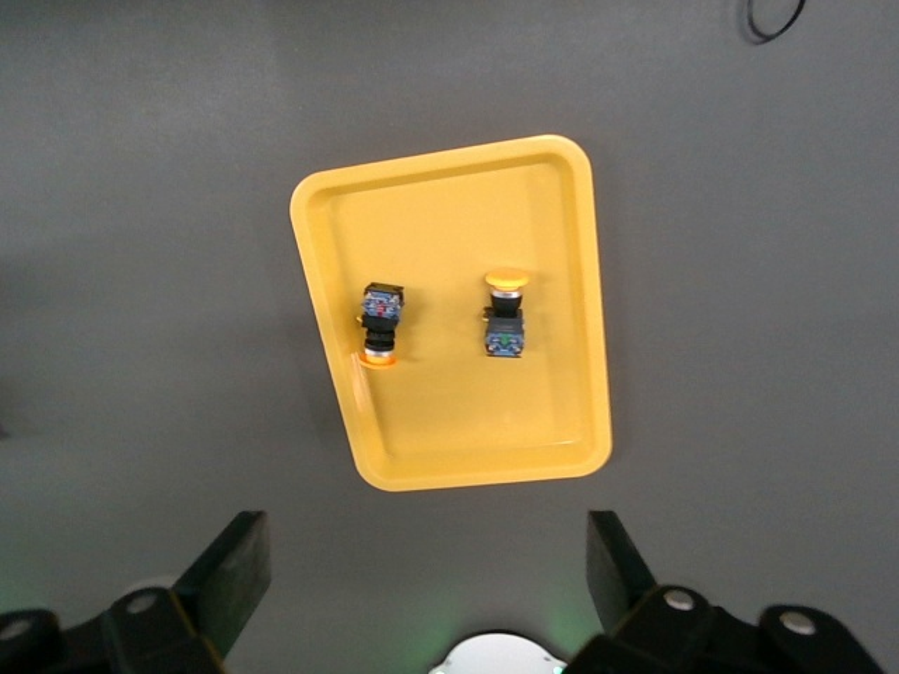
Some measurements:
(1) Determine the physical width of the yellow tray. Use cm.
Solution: Width-wise, the yellow tray comes in at 26.1 centimetres.
